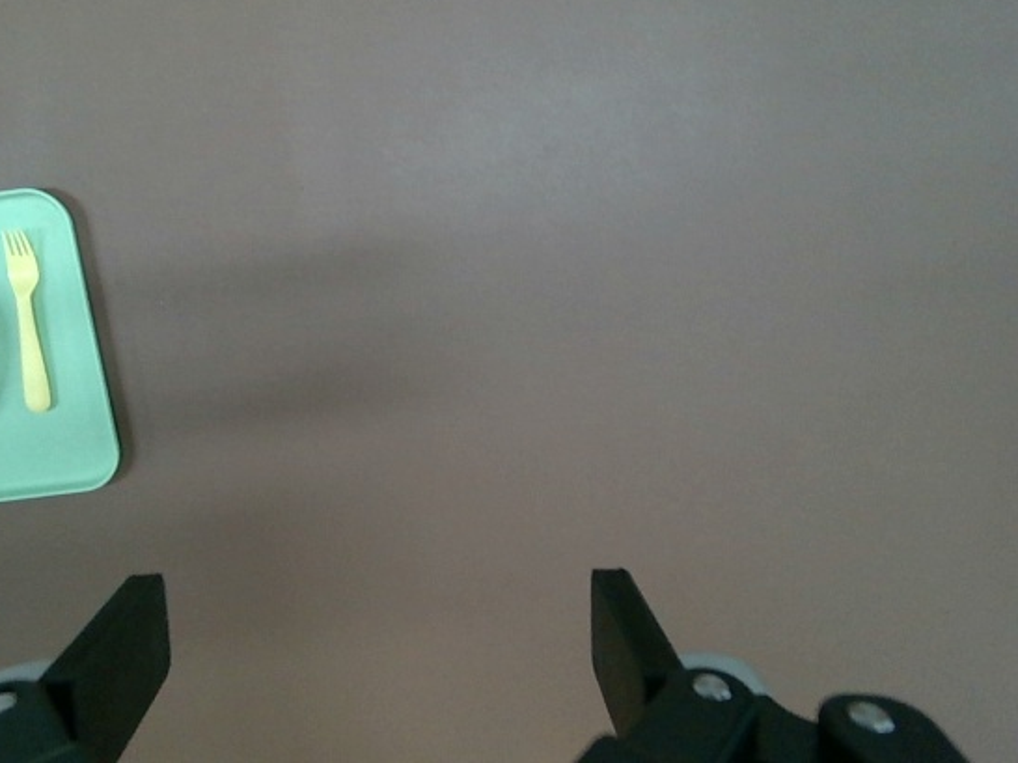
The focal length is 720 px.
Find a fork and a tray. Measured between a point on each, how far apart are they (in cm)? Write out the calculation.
Fork: pixel (19, 254), depth ≈ 60.5 cm
Tray: pixel (2, 454), depth ≈ 63.6 cm
Gap across the image ≈ 17.8 cm
Depth gap = 63.6 - 60.5 = 3.1 cm
Straight-line distance = sqrt(gap across the image^2 + depth gap^2) = sqrt(17.8^2 + 3.1^2) = 18.1 cm
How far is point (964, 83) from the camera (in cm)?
59.2
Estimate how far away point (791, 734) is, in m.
0.10
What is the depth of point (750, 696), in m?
0.10
